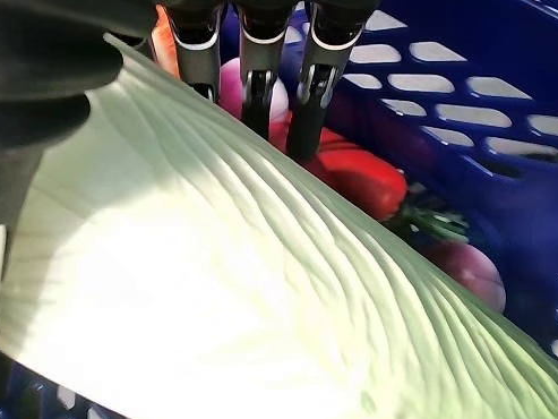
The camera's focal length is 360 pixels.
Operator: Give an estimate of the distance between the point at (39, 13) and the point at (153, 110). In millimetres, please. Leave out the unit.
Robot: 52
Operator: Could you estimate how far the point at (396, 60) is from the camera (millimetres)? Leave out the unit.
Robot: 181
Operator: In this picture, how far from the camera is the point at (39, 13) (millimetres)? Leave out the unit.
Robot: 44
Operator: distance from camera to the point at (54, 274) (millimetres)? Leave out the unit.
Robot: 98
Operator: Has the point at (65, 330) got more than 50 mm of space between it and the camera?
Robot: Yes.
